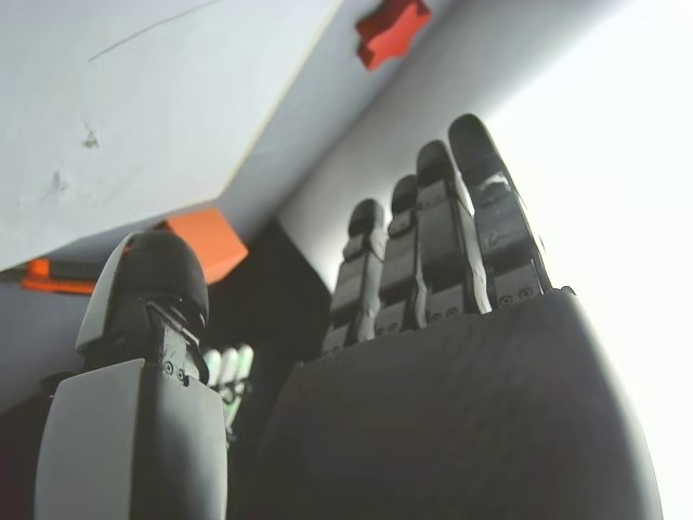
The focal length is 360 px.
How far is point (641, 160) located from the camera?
0.286 meters

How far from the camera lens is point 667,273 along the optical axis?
1.040ft

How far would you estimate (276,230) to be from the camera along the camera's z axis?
1.795ft

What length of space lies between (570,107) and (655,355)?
25.6cm

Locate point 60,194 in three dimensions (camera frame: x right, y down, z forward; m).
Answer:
(-0.172, -0.046, 0.195)

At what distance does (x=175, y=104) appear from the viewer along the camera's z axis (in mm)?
189

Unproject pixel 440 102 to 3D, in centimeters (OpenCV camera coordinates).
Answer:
(6.5, -16.4, 33.5)

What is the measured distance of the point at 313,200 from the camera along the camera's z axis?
477 mm

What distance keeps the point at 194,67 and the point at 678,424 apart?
522 millimetres

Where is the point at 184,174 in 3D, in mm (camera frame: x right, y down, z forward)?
(-137, -75, 263)

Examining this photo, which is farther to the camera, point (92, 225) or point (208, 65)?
point (92, 225)

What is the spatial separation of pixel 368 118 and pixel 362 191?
0.082m

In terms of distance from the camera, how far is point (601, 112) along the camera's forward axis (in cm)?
28.2

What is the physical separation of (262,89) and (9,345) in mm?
354

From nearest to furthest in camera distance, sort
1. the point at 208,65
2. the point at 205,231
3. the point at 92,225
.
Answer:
the point at 208,65 < the point at 92,225 < the point at 205,231

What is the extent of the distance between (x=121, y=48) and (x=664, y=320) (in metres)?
0.446

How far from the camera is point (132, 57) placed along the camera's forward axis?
0.147 m

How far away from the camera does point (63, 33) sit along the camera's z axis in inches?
4.75

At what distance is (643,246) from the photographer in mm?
316

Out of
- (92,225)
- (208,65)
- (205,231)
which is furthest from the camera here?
(205,231)

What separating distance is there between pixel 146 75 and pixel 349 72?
165 millimetres

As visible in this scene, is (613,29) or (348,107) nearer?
(613,29)

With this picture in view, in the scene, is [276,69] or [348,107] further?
[348,107]
